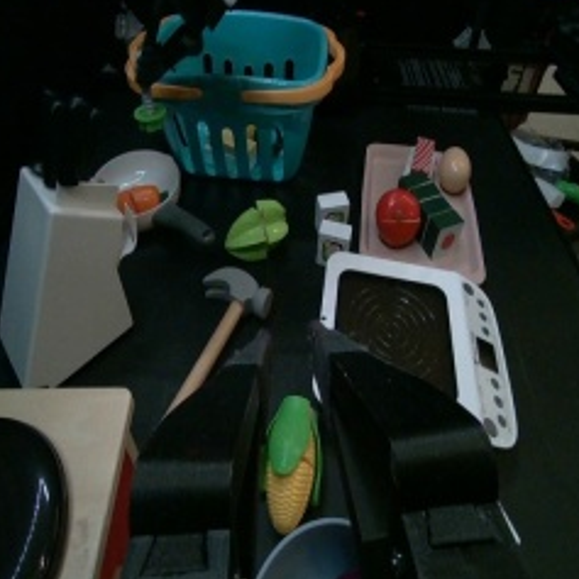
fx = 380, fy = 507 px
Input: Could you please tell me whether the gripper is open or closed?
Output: It is open.
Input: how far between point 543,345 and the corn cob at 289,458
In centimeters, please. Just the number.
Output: 30.8
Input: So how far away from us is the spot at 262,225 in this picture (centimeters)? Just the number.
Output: 47.0
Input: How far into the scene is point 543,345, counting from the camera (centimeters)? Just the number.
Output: 42.0
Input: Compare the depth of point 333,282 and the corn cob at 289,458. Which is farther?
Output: point 333,282
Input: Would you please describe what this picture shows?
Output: A black gripper reaches over a dark table holding toy food and kitchen items, including a corn cob, a hammer, a knife block, a toy stove, a pink tray and a teal basket with orange handles.
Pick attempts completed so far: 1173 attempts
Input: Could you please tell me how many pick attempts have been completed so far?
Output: So far, 1173 pick attempts have been completed.
